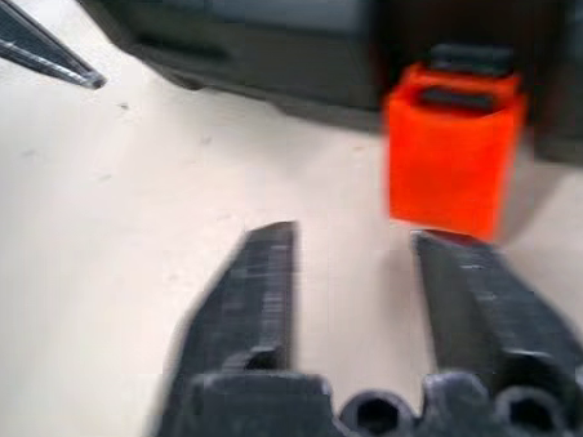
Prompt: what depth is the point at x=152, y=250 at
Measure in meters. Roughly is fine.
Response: Looks like 0.16 m.

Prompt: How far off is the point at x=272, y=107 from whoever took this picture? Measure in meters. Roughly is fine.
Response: Maybe 0.17 m.

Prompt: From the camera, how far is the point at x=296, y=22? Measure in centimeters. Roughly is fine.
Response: The point at x=296, y=22 sits about 11 cm away.

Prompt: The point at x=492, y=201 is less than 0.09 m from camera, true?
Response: no

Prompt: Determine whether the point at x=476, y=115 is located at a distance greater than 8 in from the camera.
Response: no

